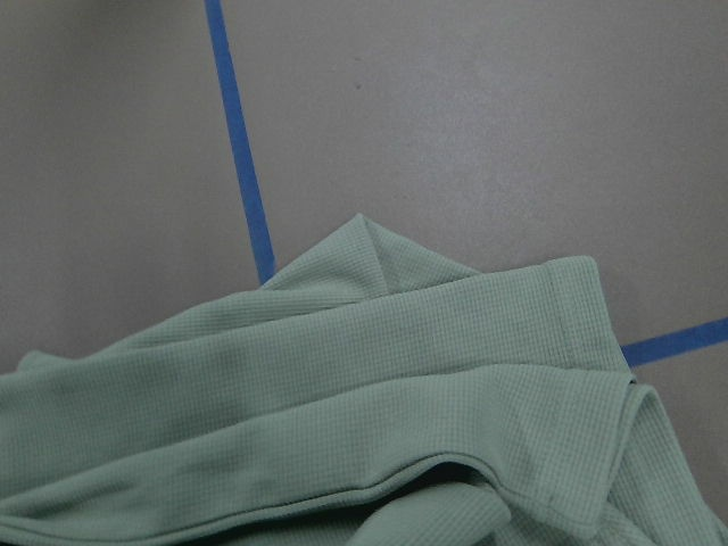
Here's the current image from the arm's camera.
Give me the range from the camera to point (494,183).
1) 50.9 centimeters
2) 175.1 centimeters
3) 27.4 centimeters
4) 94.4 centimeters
3
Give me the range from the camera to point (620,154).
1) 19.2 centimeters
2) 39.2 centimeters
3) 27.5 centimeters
3
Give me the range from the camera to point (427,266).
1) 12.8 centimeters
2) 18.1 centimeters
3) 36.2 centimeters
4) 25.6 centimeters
4
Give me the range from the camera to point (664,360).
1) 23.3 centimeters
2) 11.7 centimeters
1
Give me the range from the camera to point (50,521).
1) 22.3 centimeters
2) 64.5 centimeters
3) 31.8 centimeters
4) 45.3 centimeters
1
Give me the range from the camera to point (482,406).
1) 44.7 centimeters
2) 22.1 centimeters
2
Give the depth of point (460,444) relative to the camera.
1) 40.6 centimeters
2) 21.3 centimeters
2
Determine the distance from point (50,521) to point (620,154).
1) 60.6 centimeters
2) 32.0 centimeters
2
